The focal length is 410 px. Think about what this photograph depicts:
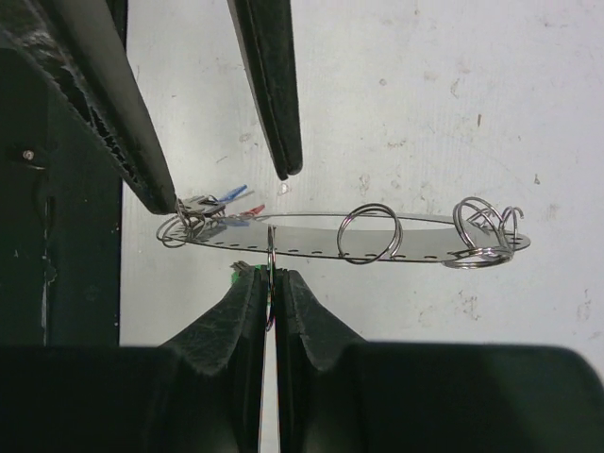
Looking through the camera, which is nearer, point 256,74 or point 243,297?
point 256,74

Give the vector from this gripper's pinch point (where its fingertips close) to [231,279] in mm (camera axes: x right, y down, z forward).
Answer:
(-55, 32, 235)

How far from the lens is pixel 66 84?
70 millimetres

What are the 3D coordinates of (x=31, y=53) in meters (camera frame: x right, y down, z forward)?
(-0.045, -0.029, 0.065)

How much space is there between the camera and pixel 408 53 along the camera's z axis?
40.6 cm

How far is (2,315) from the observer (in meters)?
0.340

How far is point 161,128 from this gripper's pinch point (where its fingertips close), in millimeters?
262

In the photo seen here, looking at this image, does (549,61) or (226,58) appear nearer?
(226,58)

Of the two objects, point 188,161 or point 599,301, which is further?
point 599,301

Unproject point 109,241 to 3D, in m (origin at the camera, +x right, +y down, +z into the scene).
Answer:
(-0.173, 0.013, 0.357)

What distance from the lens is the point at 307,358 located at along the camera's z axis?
69mm

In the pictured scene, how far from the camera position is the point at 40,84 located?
0.332m

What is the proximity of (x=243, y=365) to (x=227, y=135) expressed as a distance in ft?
1.031

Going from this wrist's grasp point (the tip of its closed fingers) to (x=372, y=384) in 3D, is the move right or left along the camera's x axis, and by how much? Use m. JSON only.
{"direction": "right", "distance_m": 0.018}

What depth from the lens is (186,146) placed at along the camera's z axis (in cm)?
36.6

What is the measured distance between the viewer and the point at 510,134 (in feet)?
1.438

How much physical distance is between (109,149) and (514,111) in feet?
1.490

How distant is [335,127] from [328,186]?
56 millimetres

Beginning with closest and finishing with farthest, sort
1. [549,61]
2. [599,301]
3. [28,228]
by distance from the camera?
[28,228] < [549,61] < [599,301]

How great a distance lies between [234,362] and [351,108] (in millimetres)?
359

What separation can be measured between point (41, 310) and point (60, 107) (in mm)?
178

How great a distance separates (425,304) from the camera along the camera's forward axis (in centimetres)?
43.1

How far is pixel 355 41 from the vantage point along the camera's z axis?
39.4 cm

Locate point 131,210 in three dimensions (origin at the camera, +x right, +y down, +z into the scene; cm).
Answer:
(-15.4, -1.4, 36.0)

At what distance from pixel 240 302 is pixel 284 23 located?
0.216 ft

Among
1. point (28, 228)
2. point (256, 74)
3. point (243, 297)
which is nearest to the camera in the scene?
point (256, 74)

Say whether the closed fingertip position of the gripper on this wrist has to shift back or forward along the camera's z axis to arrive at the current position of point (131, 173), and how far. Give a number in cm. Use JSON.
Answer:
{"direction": "back", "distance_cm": 6.4}
